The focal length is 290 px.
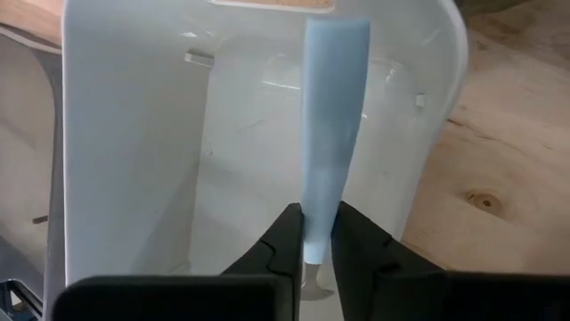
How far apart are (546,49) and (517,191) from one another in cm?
5.6

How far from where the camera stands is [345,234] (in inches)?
3.12

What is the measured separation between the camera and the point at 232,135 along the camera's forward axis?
16.7cm

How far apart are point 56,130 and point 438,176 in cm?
28.0

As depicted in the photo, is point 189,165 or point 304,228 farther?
point 189,165

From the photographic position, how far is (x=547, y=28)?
10.7cm

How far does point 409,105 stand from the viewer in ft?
0.42

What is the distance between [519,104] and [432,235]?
0.07 meters

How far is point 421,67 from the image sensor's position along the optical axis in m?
0.12

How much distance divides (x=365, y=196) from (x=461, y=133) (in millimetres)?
50

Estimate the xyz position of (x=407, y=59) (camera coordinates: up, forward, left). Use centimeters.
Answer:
(4.5, 12.3, -5.2)

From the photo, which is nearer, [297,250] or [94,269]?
[297,250]

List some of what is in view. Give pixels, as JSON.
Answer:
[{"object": "light grey bin", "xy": [134, 152]}]

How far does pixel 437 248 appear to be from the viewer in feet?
0.44

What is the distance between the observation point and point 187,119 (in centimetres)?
17.1

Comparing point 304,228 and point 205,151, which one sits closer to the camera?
point 304,228

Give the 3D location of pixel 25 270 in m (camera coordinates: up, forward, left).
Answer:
(-0.108, 0.289, 0.265)

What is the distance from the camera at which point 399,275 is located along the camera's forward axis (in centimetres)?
5.4
